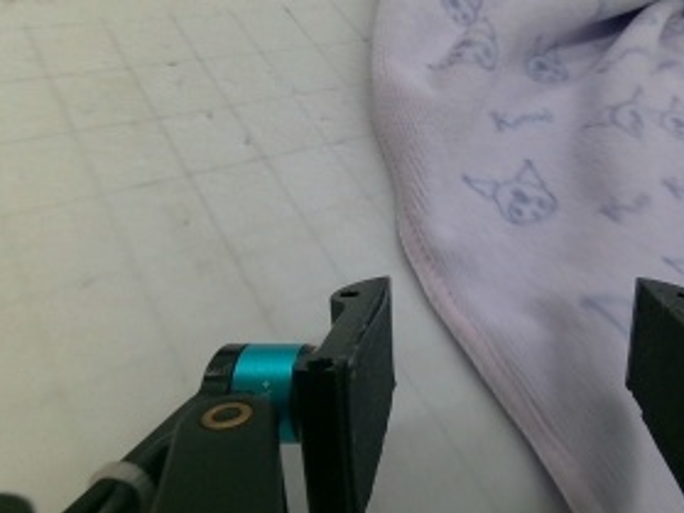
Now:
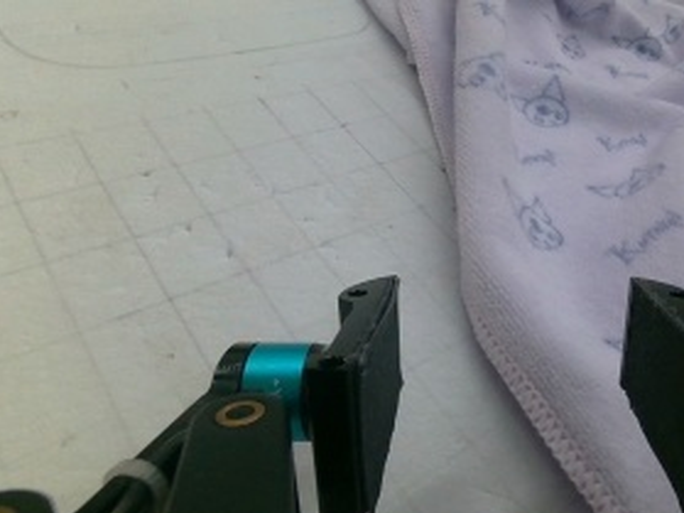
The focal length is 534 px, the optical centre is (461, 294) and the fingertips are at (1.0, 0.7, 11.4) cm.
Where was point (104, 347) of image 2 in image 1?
[124, 209]
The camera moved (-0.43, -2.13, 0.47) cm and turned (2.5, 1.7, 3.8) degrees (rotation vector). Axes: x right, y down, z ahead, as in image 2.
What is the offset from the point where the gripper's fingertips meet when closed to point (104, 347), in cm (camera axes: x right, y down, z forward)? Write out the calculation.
Same point in image 1: (124, 209)
Lens distortion: small
Without the rotation = (124, 209) rotated by (-2.5, -1.7, -3.8) degrees = (99, 255)
Disparity in y = 255 - 347 = -92 px
Pixels from centre = 255 - 294 = -39 px
Depth = (focal length · move down - pixels from centre · move ahead) / disparity = (534 · (-2.13) - (-39) · 0.47) / (-92) = (-1137.42 - (-18.33)) / (-92) = -1119.09 / (-92) = 12.2 cm
Right of the camera = (x - centre x) · depth / focal length = (104 - 461) · 12.2 / 534 = -8.2 cm
Down from the camera = (y - centre y) · depth / focal length = (347 - 294) · 12.2 / 534 = 1.2 cm
Offset = (right, down, depth) - fingertips = (-8.2, 1.2, 12.2) - (1.0, 0.7, 11.4) = (-9.2, 0.5, 0.8) cm
Is that point where the fingertips would close? no
